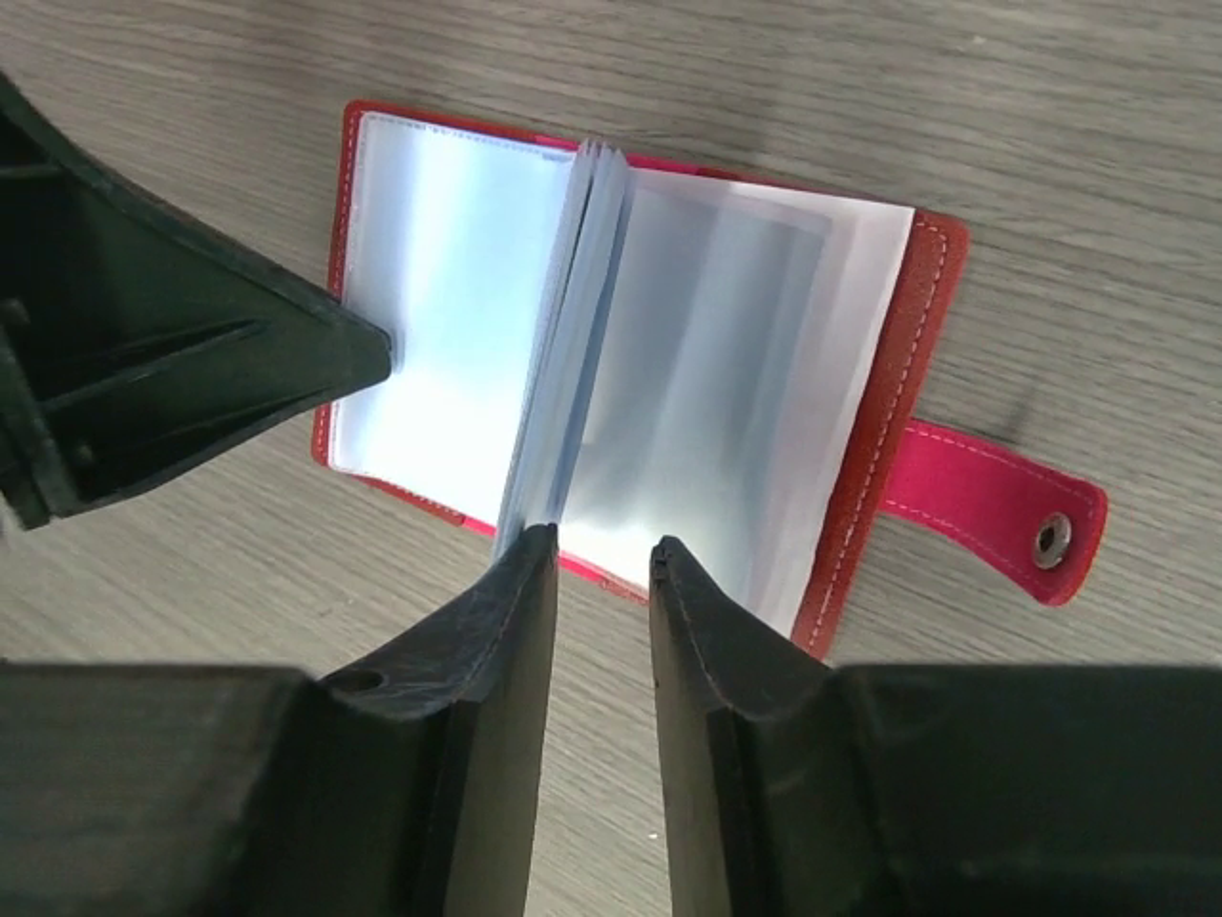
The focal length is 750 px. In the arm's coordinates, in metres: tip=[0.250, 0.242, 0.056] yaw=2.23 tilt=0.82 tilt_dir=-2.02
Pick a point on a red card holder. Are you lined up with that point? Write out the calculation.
Red card holder: pixel (1033, 520)
Spot straight below the gripper: (666, 511)
Gap right in the image ≈ 0.078 m
Gap up in the image ≈ 0.009 m
Image right, in the arm's axes = (cos(yaw), sin(yaw)) = (cos(2.23), sin(2.23)) = (-0.612, 0.790)
Image up, in the arm's axes = (-sin(yaw), cos(yaw)) = (-0.790, -0.612)
Move = gap right · image right + gap up · image up = 0.078 · (-0.612, 0.790) + 0.009 · (-0.790, -0.612) = (-0.055, 0.056) m
Goal = tip + move = (0.250, 0.242) + (-0.055, 0.056) = (0.195, 0.298) m
Distance to move = √((-0.055)² + 0.056²) = 0.078 m
Lined up (within 0.02 m)? 0.078 ≥ 0.02, so no
